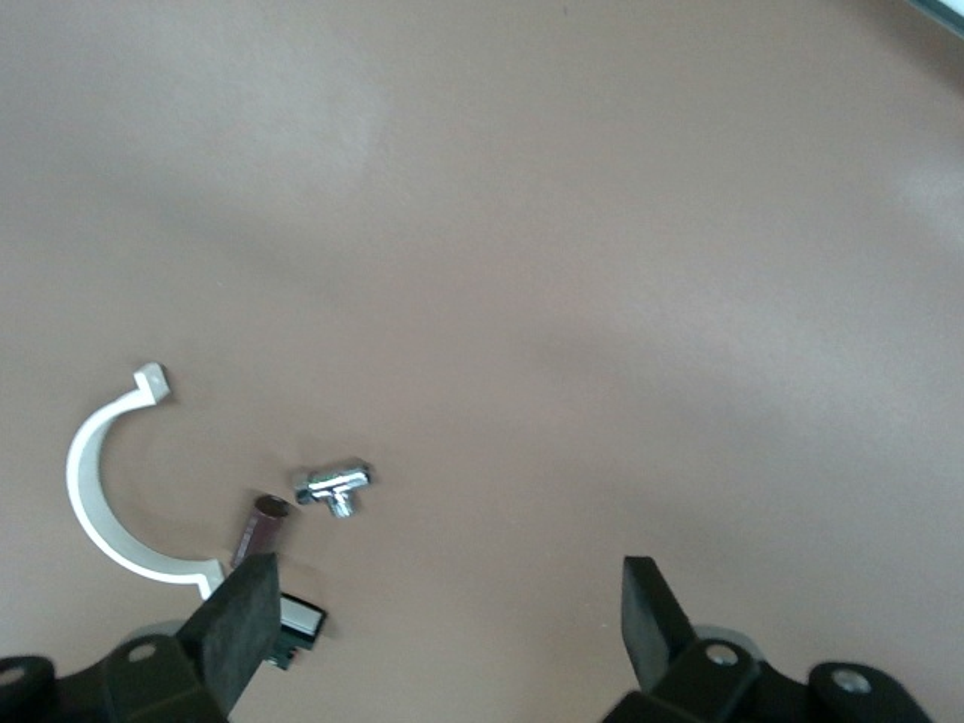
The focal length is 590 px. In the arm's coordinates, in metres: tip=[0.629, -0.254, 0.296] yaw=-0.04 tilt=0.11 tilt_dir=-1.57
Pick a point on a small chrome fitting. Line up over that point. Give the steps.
Small chrome fitting: pixel (335, 485)
Going straight down, the gripper lands at: (472, 374)
Offset right in the image: about -0.111 m
Offset up in the image: about -0.084 m
Image right, in the arm's axes = (cos(yaw), sin(yaw)) = (cos(-0.04), sin(-0.04)) = (0.999, -0.040)
Image up, in the arm's axes = (-sin(yaw), cos(yaw)) = (0.040, 0.999)
Move = offset right * image right + offset up * image up = -0.111 * (0.999, -0.040) + (-0.084) * (0.040, 0.999) = (-0.114, -0.079) m
Goal = tip + move = (0.629, -0.254) + (-0.114, -0.079) = (0.515, -0.333) m
Length of the move = sqrt((-0.114)^2 + (-0.079)^2) = 0.139 m
Lined up to begin with (within 0.02 m)? 0.139 >= 0.02, so no
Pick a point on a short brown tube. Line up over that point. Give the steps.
Short brown tube: pixel (259, 521)
Going straight down, the gripper lands at: (472, 374)
Offset right in the image: about -0.171 m
Offset up in the image: about -0.112 m
Image right, in the arm's axes = (cos(yaw), sin(yaw)) = (cos(-0.04), sin(-0.04)) = (0.999, -0.040)
Image up, in the arm's axes = (-sin(yaw), cos(yaw)) = (0.040, 0.999)
Move = offset right * image right + offset up * image up = -0.171 * (0.999, -0.040) + (-0.112) * (0.040, 0.999) = (-0.175, -0.105) m
Goal = tip + move = (0.629, -0.254) + (-0.175, -0.105) = (0.454, -0.359) m
Length of the move = sqrt((-0.175)^2 + (-0.105)^2) = 0.204 m
Lined up to begin with (within 0.02 m)? 0.204 >= 0.02, so no
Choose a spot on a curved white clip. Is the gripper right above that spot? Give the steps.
Curved white clip: pixel (101, 506)
Going straight down, the gripper lands at: (472, 374)
Offset right in the image: about -0.311 m
Offset up in the image: about -0.107 m
Image right, in the arm's axes = (cos(yaw), sin(yaw)) = (cos(-0.04), sin(-0.04)) = (0.999, -0.040)
Image up, in the arm's axes = (-sin(yaw), cos(yaw)) = (0.040, 0.999)
Move = offset right * image right + offset up * image up = -0.311 * (0.999, -0.040) + (-0.107) * (0.040, 0.999) = (-0.315, -0.094) m
Goal = tip + move = (0.629, -0.254) + (-0.315, -0.094) = (0.314, -0.348) m
Length of the move = sqrt((-0.315)^2 + (-0.094)^2) = 0.329 m
Lined up (within 0.02 m)? 0.329 >= 0.02, so no
